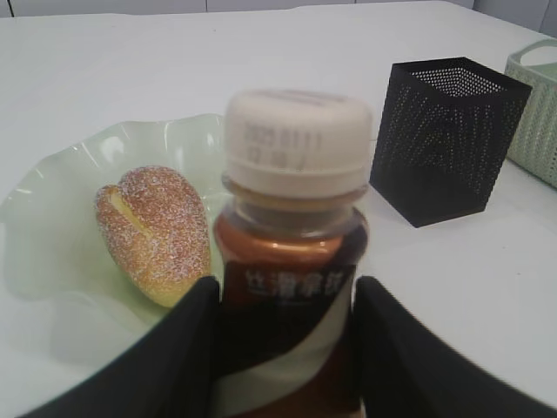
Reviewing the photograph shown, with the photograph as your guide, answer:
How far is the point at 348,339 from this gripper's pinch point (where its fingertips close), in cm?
2.0

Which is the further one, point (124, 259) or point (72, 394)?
point (124, 259)

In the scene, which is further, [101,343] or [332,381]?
[101,343]

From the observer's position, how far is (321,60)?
0.669m

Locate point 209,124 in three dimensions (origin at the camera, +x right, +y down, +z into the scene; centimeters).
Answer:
(-5.9, -5.9, 35.8)

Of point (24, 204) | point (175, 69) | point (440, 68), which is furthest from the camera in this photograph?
point (175, 69)

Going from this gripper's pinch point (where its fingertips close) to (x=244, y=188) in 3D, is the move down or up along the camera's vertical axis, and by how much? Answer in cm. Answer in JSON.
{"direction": "up", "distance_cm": 3.3}

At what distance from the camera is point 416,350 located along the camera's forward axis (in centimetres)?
8.1

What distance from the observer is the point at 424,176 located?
1.045ft

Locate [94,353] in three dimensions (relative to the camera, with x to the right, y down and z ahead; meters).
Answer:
(-0.101, 0.086, 0.235)

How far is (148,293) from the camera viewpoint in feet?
0.785

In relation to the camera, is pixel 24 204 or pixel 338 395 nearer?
pixel 338 395

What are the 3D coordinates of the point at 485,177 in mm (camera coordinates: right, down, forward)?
(160, -14, 335)

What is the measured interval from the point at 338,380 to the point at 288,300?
0.027 metres

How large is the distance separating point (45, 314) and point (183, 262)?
9.3 cm

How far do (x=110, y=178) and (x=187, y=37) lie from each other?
494 mm

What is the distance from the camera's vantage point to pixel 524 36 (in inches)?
32.62

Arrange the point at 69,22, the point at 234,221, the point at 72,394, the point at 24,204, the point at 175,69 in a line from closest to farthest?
the point at 72,394, the point at 234,221, the point at 24,204, the point at 175,69, the point at 69,22

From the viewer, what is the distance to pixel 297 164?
0.292 feet

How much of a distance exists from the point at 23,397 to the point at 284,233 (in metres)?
0.198

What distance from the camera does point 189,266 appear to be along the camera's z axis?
9.36 inches

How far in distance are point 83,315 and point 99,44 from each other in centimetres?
55.5

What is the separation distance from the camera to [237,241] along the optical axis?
3.75 inches

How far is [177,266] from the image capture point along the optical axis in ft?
0.774

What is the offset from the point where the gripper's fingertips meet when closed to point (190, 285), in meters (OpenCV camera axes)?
(-0.052, 0.018, 0.117)

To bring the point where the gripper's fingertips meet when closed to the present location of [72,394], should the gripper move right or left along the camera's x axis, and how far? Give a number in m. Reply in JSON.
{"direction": "left", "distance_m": 0.035}

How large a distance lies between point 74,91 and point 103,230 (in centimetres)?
34.9
